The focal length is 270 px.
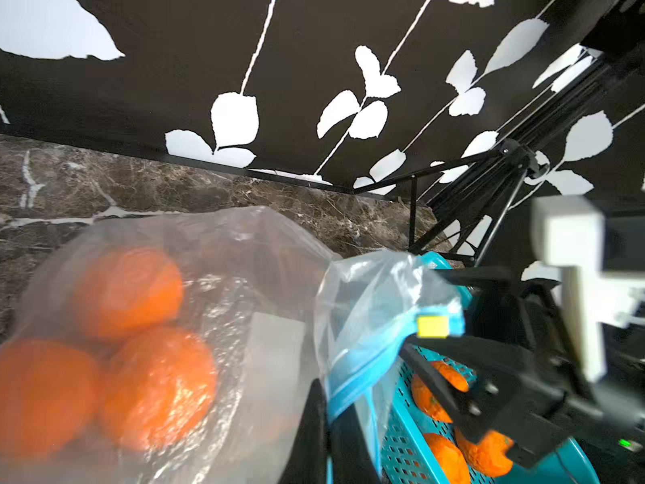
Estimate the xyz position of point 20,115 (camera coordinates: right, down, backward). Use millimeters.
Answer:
(-342, -135, -305)

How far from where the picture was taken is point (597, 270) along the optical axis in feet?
0.436

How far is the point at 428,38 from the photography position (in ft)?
1.326

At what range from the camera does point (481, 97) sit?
54.7 centimetres

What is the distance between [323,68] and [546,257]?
365mm

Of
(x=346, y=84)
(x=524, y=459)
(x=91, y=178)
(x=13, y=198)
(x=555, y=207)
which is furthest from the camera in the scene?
(x=346, y=84)

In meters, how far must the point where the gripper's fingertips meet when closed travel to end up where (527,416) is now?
0.126

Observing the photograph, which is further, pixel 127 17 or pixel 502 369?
pixel 127 17

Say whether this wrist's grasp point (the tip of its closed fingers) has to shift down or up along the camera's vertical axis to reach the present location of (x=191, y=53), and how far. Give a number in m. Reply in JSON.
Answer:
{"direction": "up", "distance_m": 0.256}

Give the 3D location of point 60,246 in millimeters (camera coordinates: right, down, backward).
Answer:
(-249, 3, -259)

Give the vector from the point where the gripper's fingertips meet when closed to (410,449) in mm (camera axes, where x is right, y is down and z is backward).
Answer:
(83, 135, -165)

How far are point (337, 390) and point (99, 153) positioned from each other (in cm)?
39.6

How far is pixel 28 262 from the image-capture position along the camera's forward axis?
0.790 feet

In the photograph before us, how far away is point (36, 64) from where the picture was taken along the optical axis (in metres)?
0.274

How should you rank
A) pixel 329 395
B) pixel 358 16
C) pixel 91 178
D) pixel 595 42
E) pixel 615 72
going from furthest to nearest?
pixel 615 72 → pixel 595 42 → pixel 358 16 → pixel 91 178 → pixel 329 395

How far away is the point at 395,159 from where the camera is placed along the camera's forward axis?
0.614 metres

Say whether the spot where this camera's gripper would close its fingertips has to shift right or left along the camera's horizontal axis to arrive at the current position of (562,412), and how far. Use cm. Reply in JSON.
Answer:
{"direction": "right", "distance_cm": 12.2}

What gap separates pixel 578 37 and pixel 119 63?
76.8 cm

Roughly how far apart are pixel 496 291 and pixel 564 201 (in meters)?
0.089

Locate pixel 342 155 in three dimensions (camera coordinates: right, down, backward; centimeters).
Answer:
(4.1, -16.6, -54.8)

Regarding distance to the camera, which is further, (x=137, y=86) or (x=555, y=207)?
(x=137, y=86)

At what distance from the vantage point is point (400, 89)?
0.464 m

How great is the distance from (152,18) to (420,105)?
1.417 feet

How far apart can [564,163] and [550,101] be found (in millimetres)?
143

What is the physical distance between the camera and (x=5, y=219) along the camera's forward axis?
0.247 metres

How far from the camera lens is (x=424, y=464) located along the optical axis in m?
0.239

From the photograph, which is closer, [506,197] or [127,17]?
[127,17]
